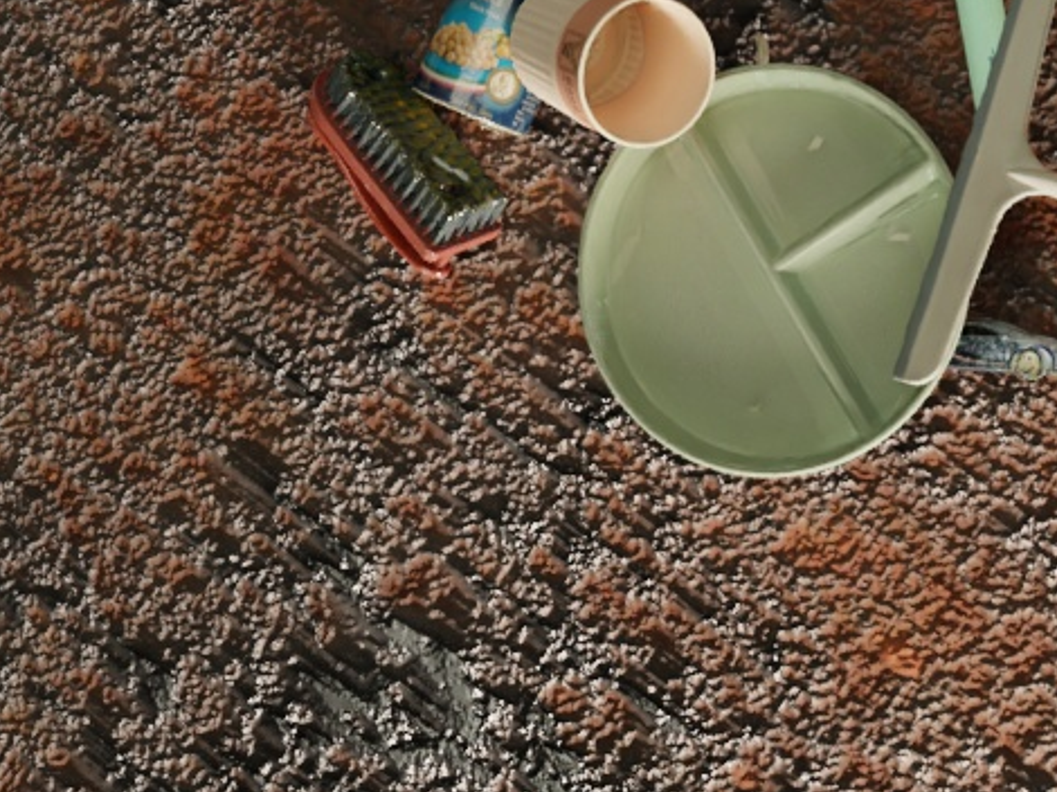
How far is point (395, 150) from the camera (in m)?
1.21
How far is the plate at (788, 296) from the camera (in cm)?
114.9
